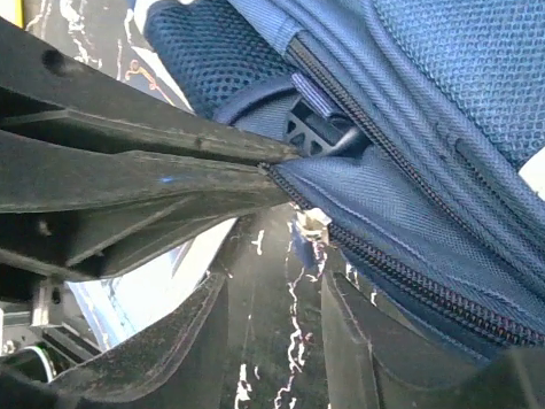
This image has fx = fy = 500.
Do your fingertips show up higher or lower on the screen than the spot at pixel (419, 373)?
higher
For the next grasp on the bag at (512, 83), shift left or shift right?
right
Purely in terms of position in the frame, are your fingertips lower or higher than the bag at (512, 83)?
lower
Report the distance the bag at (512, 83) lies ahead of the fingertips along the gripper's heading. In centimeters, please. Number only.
2.4
